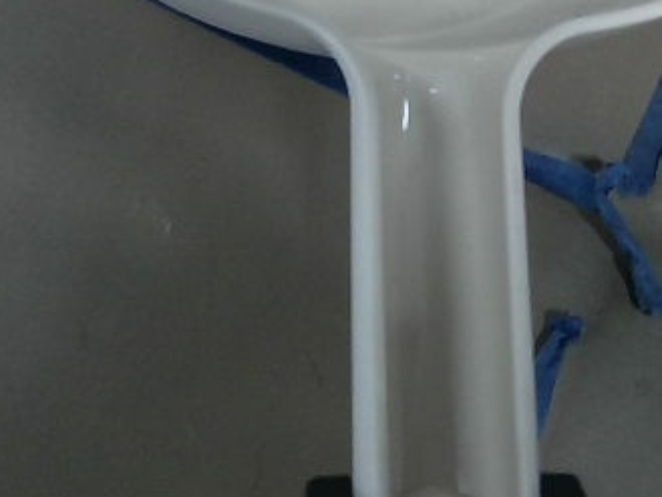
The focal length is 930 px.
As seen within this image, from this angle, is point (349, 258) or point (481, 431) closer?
point (481, 431)

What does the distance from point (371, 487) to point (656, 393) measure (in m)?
0.118

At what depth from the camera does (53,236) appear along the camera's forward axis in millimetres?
222

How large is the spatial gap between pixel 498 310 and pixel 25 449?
0.123 m

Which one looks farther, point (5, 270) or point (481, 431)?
point (5, 270)

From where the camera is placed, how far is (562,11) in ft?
0.674

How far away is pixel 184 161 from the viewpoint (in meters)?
0.225

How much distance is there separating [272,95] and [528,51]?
0.267ft

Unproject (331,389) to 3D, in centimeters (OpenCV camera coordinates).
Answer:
(0.0, 3.3, 22.4)

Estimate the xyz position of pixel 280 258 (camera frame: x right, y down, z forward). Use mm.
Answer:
(-12, 2, 225)

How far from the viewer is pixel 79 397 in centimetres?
22.0

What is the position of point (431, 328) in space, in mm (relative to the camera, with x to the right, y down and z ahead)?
(17, 13, 155)

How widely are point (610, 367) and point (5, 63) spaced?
0.163m

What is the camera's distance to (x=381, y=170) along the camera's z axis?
6.21 inches

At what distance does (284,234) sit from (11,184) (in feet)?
0.213

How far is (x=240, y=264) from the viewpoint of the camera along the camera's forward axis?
22.4 centimetres

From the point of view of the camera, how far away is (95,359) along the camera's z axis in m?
0.221

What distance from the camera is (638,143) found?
0.232 meters

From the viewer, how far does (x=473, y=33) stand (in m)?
0.206

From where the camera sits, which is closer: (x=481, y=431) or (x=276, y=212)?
(x=481, y=431)

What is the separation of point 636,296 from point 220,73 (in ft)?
0.380
